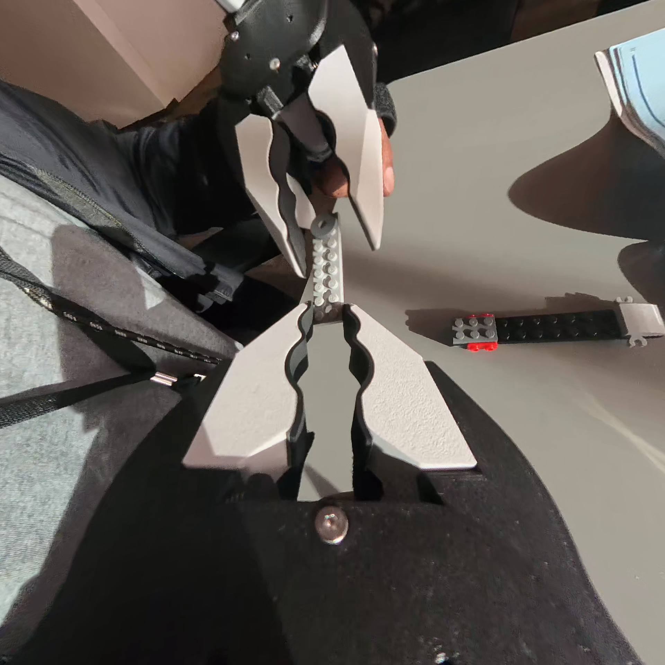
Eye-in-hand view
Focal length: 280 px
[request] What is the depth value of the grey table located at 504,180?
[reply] 21.2 cm
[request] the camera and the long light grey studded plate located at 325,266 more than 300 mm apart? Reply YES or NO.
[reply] NO
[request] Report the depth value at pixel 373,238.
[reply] 13.9 cm
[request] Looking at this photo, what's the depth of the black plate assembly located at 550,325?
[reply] 15.8 cm
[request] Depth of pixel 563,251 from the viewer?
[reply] 17.6 cm
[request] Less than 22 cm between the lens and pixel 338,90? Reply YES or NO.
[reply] YES
